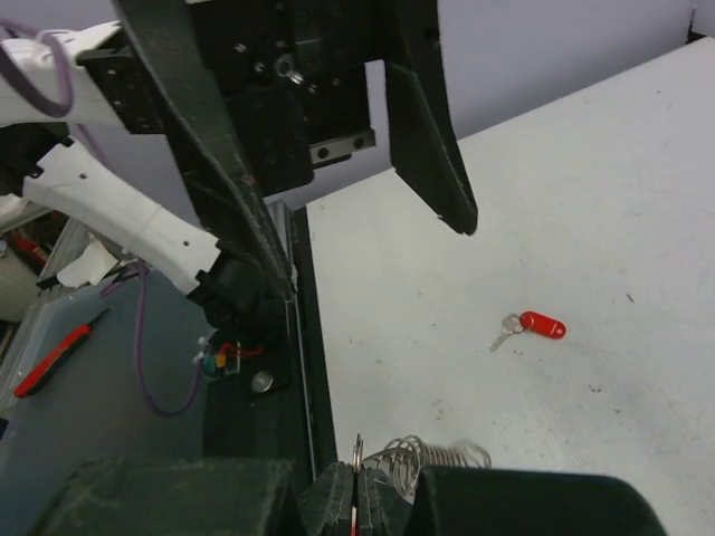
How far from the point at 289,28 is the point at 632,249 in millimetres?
466

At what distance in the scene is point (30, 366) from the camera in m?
0.756

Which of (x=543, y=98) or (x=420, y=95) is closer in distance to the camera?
(x=420, y=95)

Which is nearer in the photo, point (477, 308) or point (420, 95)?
point (420, 95)

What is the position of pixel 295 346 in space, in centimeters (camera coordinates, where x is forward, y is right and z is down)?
(56.9, -7.7, 10.4)

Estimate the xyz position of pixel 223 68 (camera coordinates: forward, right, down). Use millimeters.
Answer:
(174, -52, -79)

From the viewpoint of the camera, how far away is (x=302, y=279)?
651mm

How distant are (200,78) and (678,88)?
0.736m

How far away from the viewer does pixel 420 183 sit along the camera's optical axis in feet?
0.633

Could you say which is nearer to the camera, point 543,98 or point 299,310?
point 299,310

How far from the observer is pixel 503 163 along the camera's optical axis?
65.8 centimetres

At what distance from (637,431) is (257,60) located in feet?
1.355

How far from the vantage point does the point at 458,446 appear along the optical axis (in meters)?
0.422

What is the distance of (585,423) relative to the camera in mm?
393

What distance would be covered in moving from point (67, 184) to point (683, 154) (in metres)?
0.706

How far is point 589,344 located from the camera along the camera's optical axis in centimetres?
43.8

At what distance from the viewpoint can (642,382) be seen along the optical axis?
15.68 inches

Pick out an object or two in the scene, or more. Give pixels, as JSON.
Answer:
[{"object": "keyring", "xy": [543, 325]}]
